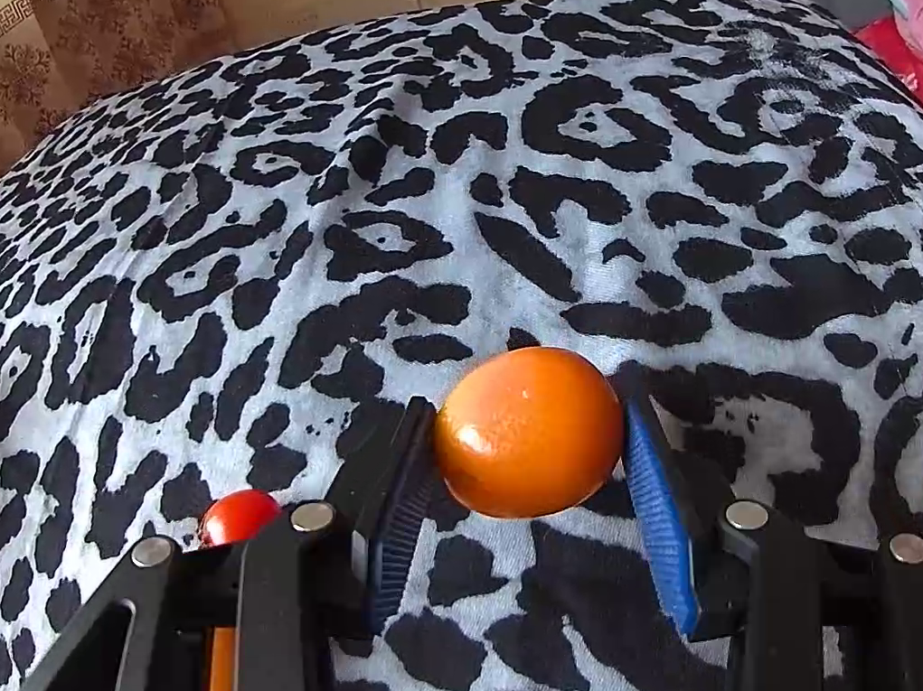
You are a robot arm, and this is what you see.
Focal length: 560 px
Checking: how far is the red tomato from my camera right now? 130 millimeters
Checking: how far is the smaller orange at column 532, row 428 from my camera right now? 104 millimeters
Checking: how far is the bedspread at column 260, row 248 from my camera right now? 225 millimeters
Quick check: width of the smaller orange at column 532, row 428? 39 millimeters
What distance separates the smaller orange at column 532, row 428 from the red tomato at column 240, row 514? 94 millimeters
